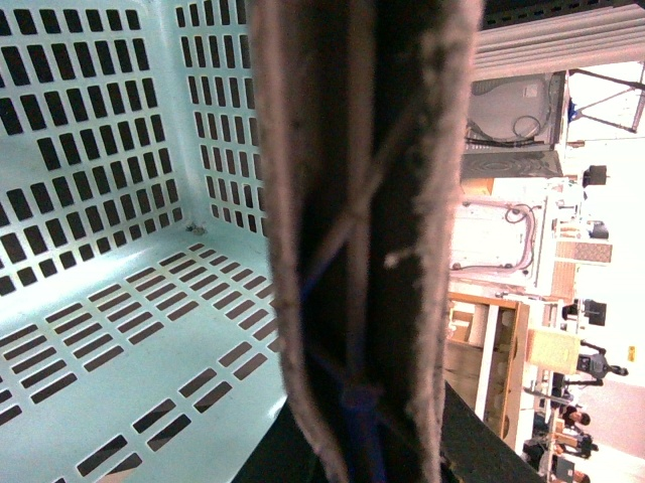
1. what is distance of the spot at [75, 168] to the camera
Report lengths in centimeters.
About 27.6 cm.
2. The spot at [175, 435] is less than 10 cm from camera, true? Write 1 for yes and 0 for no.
0
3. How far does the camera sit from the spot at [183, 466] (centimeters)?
I'd estimate 19.7 cm.
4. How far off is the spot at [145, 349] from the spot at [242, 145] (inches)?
I'd say 6.1 in.
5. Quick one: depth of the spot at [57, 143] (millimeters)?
263 mm or so.
